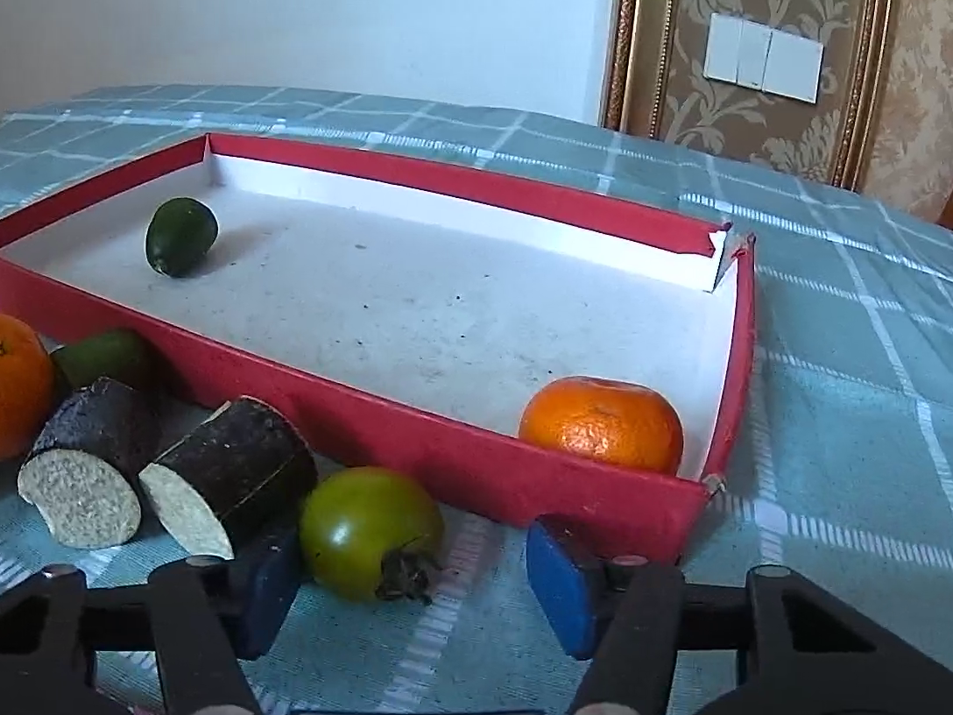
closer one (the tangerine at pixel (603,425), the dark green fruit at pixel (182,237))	the tangerine
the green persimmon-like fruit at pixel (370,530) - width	3.3 cm
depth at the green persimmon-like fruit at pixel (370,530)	14.2 cm
